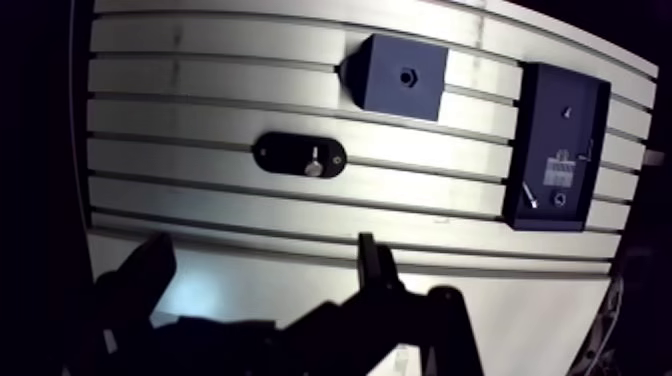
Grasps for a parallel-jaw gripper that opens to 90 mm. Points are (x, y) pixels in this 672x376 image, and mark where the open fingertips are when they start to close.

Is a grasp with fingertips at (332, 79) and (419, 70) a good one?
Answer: No

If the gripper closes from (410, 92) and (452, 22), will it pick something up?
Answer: No

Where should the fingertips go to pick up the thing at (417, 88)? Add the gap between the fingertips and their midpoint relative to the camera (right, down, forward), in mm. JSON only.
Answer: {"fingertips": [[383, 119], [395, 33]], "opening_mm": 90, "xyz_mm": [58, -123, 371]}

